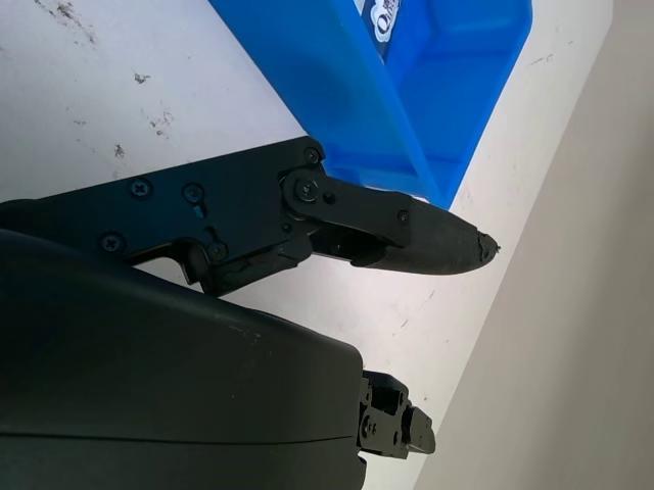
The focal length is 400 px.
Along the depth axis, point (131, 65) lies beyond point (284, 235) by 89 millimeters.
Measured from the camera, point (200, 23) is 190 millimeters away.
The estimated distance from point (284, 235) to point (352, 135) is 156 millimeters.
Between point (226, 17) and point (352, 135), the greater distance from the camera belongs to point (352, 135).
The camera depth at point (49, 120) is 154 millimeters.
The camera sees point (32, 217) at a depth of 60 millimeters.
